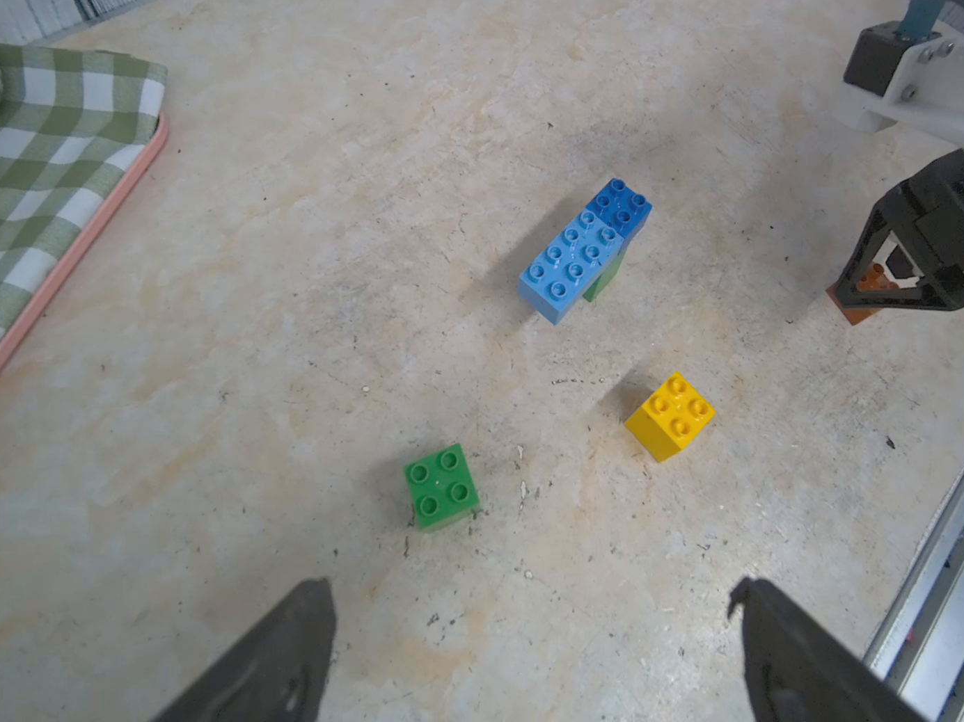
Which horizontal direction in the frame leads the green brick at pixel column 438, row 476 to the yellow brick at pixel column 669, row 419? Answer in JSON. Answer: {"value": "right"}
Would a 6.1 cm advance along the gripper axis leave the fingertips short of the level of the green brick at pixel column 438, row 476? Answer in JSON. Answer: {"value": true}
